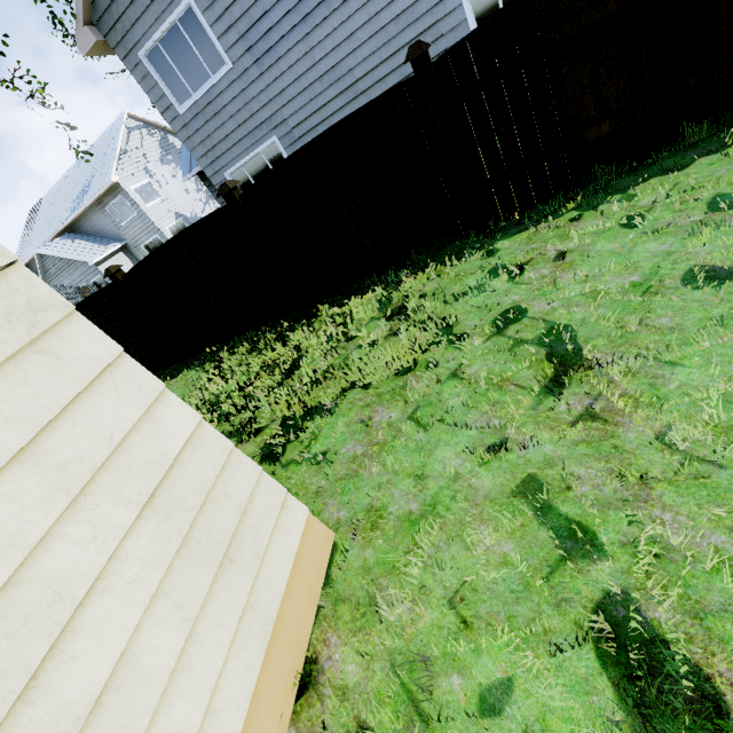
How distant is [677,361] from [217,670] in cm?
305

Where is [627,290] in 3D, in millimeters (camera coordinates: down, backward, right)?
(-610, -2936, 2087)

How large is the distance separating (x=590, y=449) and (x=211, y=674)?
2279 millimetres

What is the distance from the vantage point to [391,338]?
4.27 metres

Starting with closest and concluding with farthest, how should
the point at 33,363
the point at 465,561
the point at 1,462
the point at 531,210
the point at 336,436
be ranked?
the point at 1,462 → the point at 33,363 → the point at 465,561 → the point at 336,436 → the point at 531,210

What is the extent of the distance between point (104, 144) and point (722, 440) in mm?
35067

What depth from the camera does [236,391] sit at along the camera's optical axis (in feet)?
17.0

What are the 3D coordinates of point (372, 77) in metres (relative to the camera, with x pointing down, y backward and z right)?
(-6.63, -8.40, 0.14)

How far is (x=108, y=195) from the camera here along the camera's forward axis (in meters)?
24.5

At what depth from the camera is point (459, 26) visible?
299 inches

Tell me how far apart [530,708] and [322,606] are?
124 cm

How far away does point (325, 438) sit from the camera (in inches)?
140

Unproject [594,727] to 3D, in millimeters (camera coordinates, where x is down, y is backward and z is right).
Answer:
(1387, -1407, 877)

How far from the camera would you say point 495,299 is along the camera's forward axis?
3770 millimetres

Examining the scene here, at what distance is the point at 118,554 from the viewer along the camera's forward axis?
4.86 ft

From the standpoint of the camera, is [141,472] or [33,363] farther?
[141,472]

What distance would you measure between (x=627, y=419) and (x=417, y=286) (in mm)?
2941

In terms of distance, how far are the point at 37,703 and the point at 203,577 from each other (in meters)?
0.63

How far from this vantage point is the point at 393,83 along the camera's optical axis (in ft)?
27.5

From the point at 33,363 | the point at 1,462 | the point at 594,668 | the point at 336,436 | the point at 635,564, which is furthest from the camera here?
the point at 336,436

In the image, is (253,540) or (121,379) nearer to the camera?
(121,379)

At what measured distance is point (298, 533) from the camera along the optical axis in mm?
2336

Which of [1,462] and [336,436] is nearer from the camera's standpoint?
[1,462]
